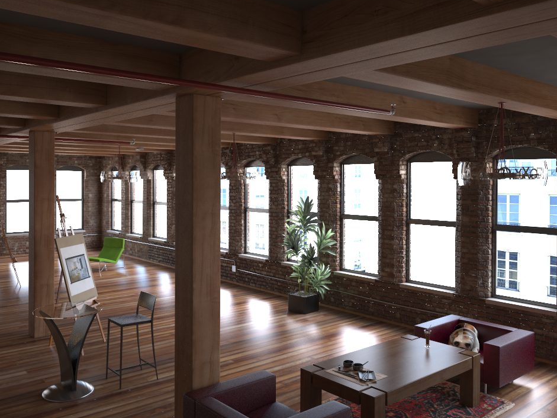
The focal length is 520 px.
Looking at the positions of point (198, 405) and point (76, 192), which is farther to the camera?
point (76, 192)

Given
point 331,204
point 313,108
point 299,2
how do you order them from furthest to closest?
point 331,204
point 313,108
point 299,2

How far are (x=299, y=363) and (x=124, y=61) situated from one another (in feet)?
14.7

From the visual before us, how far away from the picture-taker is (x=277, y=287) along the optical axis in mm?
10974

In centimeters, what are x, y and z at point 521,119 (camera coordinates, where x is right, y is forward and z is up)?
(326, 702, 120)

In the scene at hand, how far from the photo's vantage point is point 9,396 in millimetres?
5746

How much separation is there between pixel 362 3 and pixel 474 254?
5.68 meters

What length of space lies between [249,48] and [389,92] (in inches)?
135

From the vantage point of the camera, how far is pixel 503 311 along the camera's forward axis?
7.36m

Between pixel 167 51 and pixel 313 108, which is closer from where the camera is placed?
pixel 167 51

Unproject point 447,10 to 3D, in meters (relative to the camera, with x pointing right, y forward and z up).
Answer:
(0.80, 2.43, 0.93)

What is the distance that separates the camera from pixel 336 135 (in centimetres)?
954

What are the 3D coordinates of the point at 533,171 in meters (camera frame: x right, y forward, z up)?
(2.30, 4.75, 0.34)

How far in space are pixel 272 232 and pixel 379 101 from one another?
5496 millimetres

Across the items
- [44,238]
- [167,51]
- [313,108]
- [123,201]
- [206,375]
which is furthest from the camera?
[123,201]

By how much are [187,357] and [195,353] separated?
9 cm

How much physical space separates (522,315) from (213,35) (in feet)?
20.3

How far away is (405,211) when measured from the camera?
8.68 meters

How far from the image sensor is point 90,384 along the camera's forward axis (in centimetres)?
602

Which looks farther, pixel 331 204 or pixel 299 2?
pixel 331 204

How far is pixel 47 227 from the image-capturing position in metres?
7.88

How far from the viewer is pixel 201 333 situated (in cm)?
454

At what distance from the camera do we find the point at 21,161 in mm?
16096
